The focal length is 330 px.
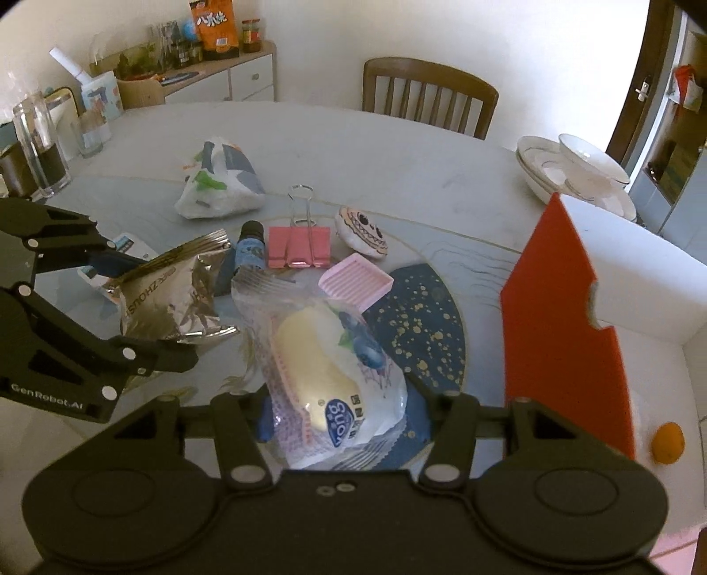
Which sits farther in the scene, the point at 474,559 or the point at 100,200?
the point at 100,200

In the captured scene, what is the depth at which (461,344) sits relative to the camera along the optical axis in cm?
23.2

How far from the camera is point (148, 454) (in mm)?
54

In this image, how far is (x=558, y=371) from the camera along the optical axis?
0.145 m

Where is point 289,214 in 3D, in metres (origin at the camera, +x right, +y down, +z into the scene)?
(-0.056, -0.087, 0.316)

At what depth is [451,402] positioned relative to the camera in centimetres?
9.3

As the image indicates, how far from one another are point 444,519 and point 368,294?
208 mm

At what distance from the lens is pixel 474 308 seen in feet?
0.834

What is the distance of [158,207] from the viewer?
0.320 metres

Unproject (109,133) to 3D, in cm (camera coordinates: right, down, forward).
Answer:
(-47.7, -33.9, 47.1)

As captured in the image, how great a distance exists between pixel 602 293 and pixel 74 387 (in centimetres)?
36.1

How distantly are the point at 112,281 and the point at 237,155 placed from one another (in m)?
0.205

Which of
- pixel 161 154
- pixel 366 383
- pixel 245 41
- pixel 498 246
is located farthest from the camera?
pixel 245 41

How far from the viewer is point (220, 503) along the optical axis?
0.153 ft

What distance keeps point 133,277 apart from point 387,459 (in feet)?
0.616

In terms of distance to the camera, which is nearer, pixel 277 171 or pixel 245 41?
pixel 277 171

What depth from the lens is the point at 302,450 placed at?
10.1 cm

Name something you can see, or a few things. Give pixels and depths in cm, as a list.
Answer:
- pale yellow bread (329, 367): 11.1 cm
